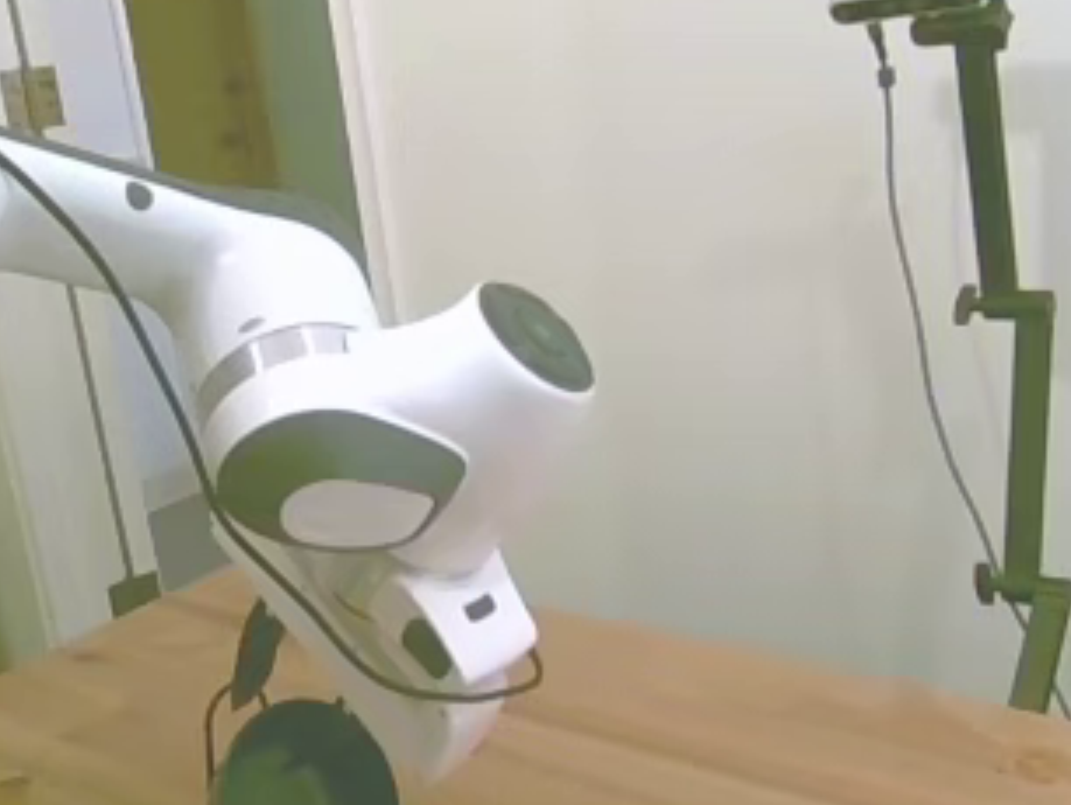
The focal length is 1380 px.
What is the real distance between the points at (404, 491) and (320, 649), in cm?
19.5
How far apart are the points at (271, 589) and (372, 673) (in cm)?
8.0
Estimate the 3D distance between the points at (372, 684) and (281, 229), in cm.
25.2
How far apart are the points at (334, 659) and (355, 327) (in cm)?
22.2
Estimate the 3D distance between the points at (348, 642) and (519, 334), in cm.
22.4
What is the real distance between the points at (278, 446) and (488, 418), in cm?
9.5
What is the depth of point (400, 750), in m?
0.736
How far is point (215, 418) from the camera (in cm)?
59.7
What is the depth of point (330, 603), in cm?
74.4
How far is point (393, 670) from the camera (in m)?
0.728
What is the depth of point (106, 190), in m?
0.593
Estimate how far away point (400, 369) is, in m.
0.597
